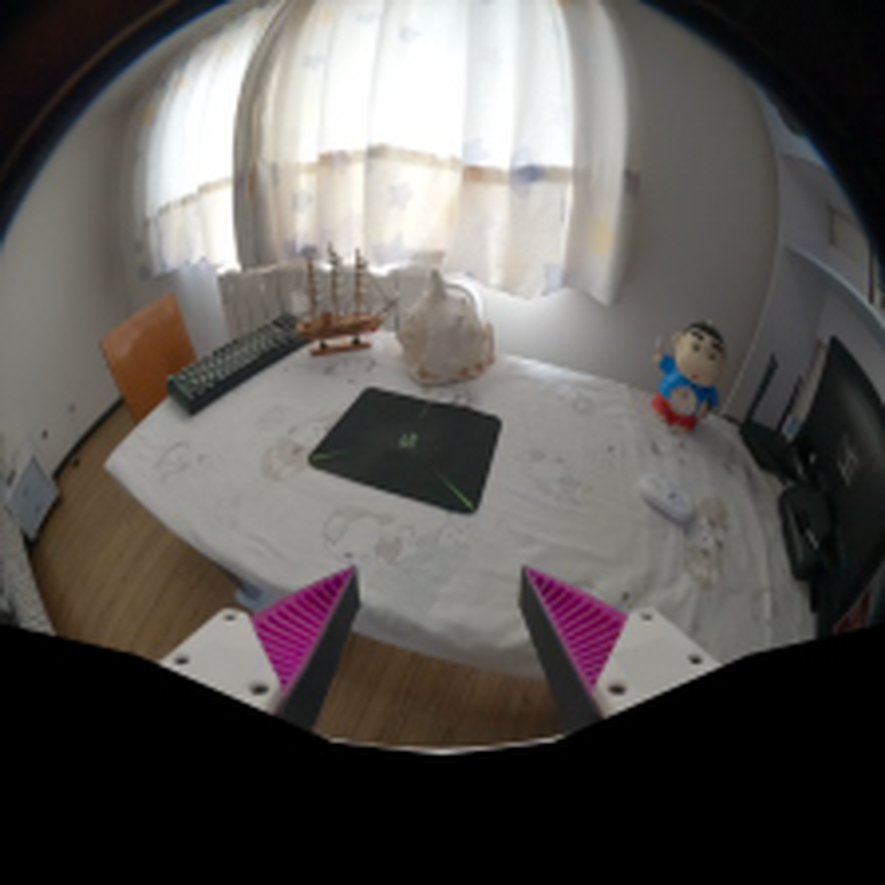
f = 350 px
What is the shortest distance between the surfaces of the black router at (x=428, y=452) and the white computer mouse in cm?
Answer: Approximately 23 centimeters
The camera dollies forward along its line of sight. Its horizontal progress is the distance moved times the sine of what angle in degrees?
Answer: Approximately 46°
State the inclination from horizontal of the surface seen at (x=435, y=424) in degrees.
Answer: Approximately 0°
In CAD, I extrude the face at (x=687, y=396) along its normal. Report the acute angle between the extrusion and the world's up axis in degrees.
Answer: Approximately 88°
